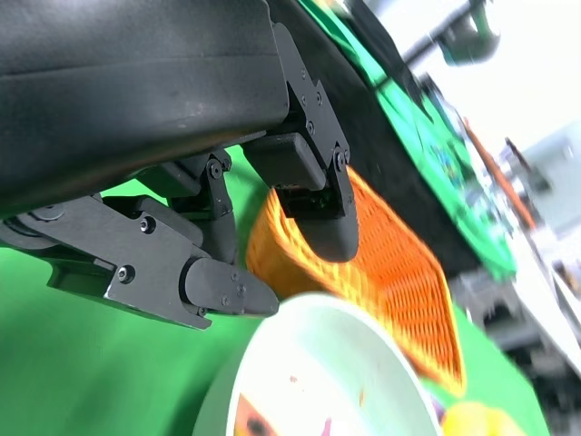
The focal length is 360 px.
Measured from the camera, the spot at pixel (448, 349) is 40.3 cm away.
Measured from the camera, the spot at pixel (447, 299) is 45.2 cm away.
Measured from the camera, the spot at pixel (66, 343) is 20.4 cm away.
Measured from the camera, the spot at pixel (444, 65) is 156.1 cm away.
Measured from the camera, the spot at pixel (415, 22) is 144.1 cm away.
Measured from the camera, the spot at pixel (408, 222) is 91.9 cm away.
